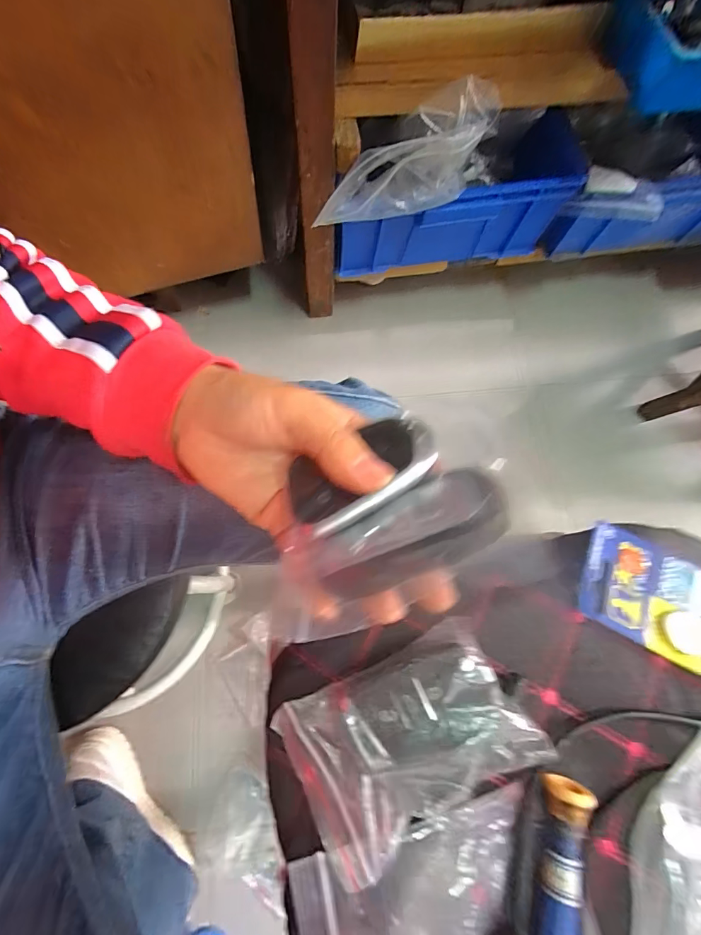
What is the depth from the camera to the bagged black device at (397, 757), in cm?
18.6
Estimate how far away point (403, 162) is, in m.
0.49
